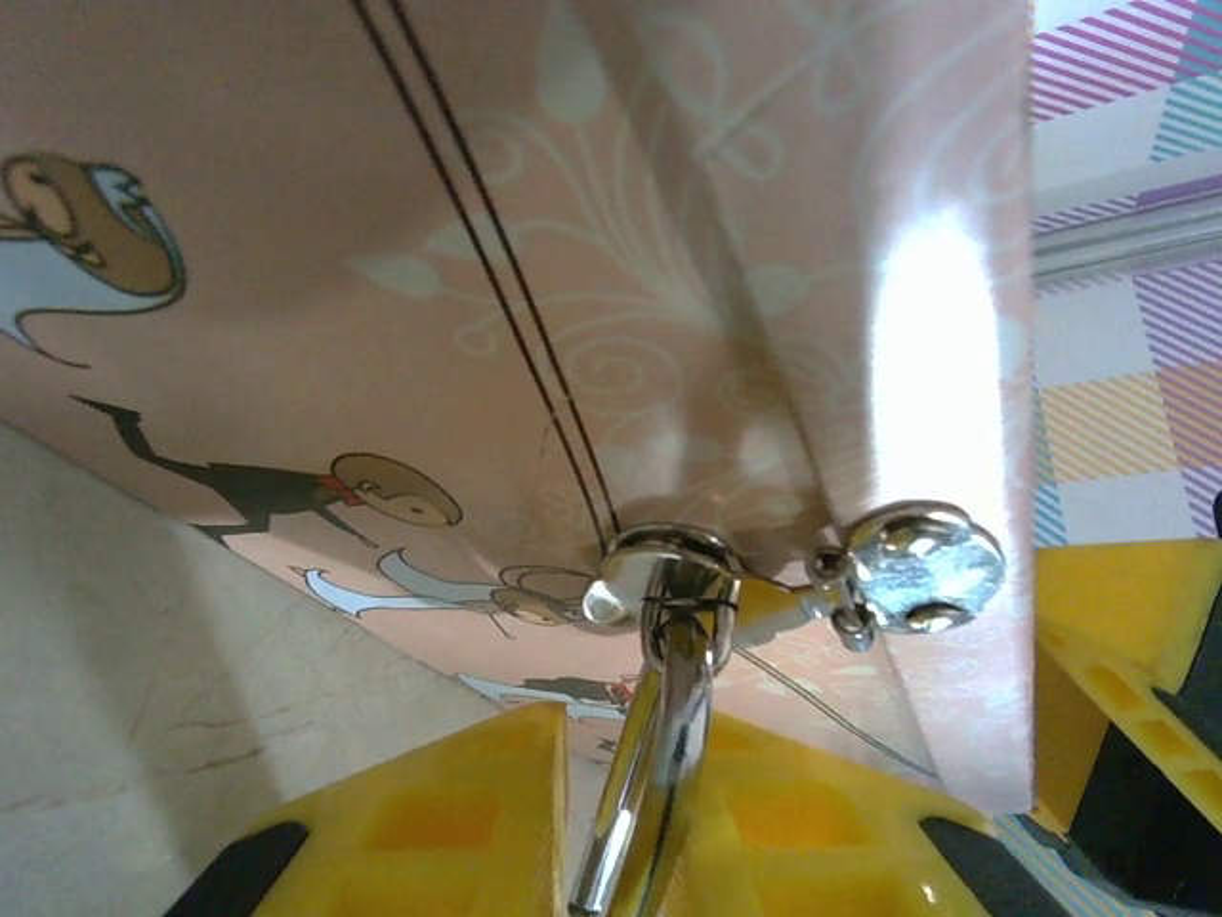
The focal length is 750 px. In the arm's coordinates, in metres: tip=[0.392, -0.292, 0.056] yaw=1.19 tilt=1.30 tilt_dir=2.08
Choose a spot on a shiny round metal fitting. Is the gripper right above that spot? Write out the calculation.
Shiny round metal fitting: pixel (927, 570)
Going straight down, the gripper lands at: (372, 749)
Offset right in the picture ≈ -0.020 m (measured parallel to the ground, though from here the point appears right of the landing spot)
Offset up in the picture ≈ 0.014 m
Picture right, in the arm's axes = (cos(yaw), sin(yaw)) = (cos(1.19), sin(1.19)) = (0.372, 0.928)
Picture up, in the arm's axes = (-sin(yaw), cos(yaw)) = (-0.928, 0.372)
Move = offset right × picture right + offset up × picture up = -0.020 × (0.372, 0.928) + 0.014 × (-0.928, 0.372) = (-0.020, -0.013) m
New position = tip + move = (0.392, -0.292) + (-0.020, -0.013) = (0.372, -0.305) m
Distance to move = √((-0.020)² + (-0.013)²) = 0.024 m
Lined up (within 0.02 m)? 0.024 ≥ 0.02, so no
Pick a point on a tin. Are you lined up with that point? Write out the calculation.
Tin: pixel (382, 230)
Going straight down, the gripper lands at: (372, 749)
Offset right in the picture ≈ -0.061 m
Offset up in the picture ≈ 0.029 m
Picture right, in the arm's axes = (cos(yaw), sin(yaw)) = (cos(1.19), sin(1.19)) = (0.372, 0.928)
Picture up, in the arm's axes = (-sin(yaw), cos(yaw)) = (-0.928, 0.372)
Move = offset right × picture right + offset up × picture up = -0.061 × (0.372, 0.928) + 0.029 × (-0.928, 0.372) = (-0.050, -0.046) m
New position = tip + move = (0.392, -0.292) + (-0.050, -0.046) = (0.342, -0.338) m
Distance to move = √((-0.050)² + (-0.046)²) = 0.068 m
Lined up (within 0.02 m)? 0.068 ≥ 0.02, so no
